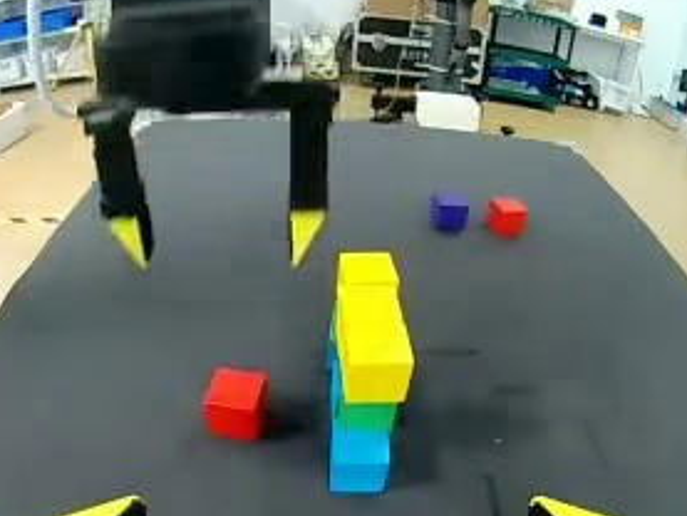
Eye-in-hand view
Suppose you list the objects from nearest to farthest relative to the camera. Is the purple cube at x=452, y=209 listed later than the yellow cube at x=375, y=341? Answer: yes
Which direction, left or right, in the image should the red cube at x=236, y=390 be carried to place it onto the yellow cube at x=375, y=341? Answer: right
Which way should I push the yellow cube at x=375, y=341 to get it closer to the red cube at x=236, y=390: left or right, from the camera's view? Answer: left
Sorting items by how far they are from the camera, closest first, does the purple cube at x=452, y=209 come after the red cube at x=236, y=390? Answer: yes
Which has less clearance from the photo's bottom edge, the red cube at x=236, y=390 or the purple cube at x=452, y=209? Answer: the red cube
